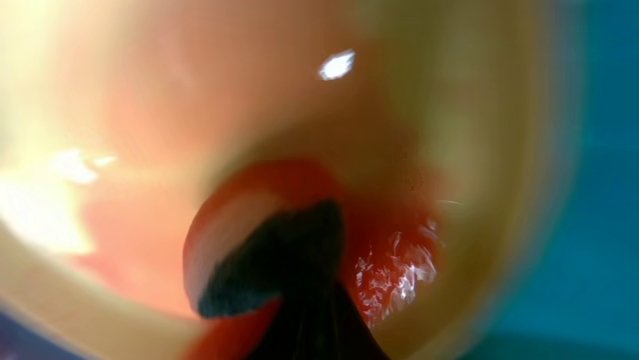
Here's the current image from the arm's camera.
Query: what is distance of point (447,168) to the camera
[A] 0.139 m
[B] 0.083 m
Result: [B]
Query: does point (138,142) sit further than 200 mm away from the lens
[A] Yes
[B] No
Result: [B]
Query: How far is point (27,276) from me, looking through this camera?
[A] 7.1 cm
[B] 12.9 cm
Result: [B]
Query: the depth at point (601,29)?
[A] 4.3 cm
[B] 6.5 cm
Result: [B]
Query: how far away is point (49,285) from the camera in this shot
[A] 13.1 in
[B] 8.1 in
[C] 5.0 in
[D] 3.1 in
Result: [C]
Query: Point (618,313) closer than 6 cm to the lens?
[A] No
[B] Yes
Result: [A]
